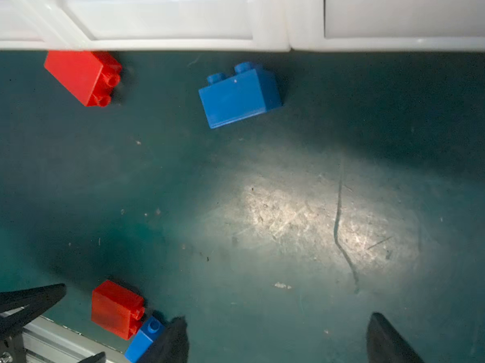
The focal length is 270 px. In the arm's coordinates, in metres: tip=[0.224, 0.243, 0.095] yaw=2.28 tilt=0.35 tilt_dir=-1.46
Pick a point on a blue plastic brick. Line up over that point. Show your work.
Blue plastic brick: pixel (243, 95)
Where the gripper would land: (306, 227)
Error right in the image ≈ -0.028 m
Error up in the image ≈ 0.077 m
Image right, in the arm's axes = (cos(yaw), sin(yaw)) = (cos(2.28), sin(2.28)) = (-0.651, 0.759)
Image up, in the arm's axes = (-sin(yaw), cos(yaw)) = (-0.759, -0.651)
Move = error right × image right + error up × image up = -0.028 × (-0.651, 0.759) + 0.077 × (-0.759, -0.651) = (-0.040, -0.071) m
Goal = tip + move = (0.224, 0.243) + (-0.040, -0.071) = (0.184, 0.172) m
Distance to move = √((-0.040)² + (-0.071)²) = 0.081 m
Already lined up (within 0.02 m)? 0.081 ≥ 0.02, so no
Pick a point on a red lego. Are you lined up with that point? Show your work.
Red lego: pixel (87, 71)
Where the gripper would land: (306, 227)
Error right in the image ≈ -0.140 m
Error up in the image ≈ 0.090 m
Image right, in the arm's axes = (cos(yaw), sin(yaw)) = (cos(2.28), sin(2.28)) = (-0.651, 0.759)
Image up, in the arm's axes = (-sin(yaw), cos(yaw)) = (-0.759, -0.651)
Move = error right × image right + error up × image up = -0.140 × (-0.651, 0.759) + 0.090 × (-0.759, -0.651) = (0.023, -0.165) m
Goal = tip + move = (0.224, 0.243) + (0.023, -0.165) = (0.247, 0.078) m
Distance to move = √(0.023² + (-0.165)²) = 0.167 m
Lined up (within 0.02 m)? 0.167 ≥ 0.02, so no
